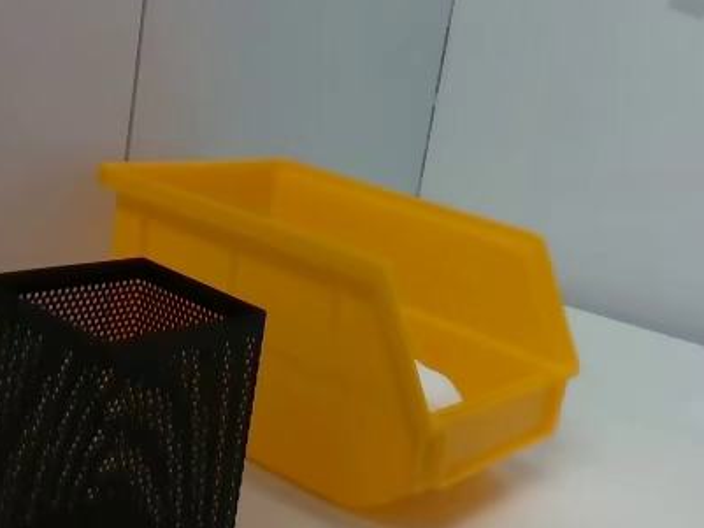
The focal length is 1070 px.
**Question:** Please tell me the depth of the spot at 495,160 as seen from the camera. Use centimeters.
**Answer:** About 94.7 cm from the camera.

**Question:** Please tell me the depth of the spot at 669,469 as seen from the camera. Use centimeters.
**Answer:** About 60.1 cm from the camera.

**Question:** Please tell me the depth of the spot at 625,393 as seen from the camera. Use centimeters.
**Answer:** About 71.4 cm from the camera.

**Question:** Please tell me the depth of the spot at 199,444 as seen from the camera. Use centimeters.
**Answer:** About 37.9 cm from the camera.

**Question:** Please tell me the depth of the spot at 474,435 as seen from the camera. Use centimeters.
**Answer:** About 47.6 cm from the camera.

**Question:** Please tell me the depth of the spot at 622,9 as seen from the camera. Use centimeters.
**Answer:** About 87.8 cm from the camera.

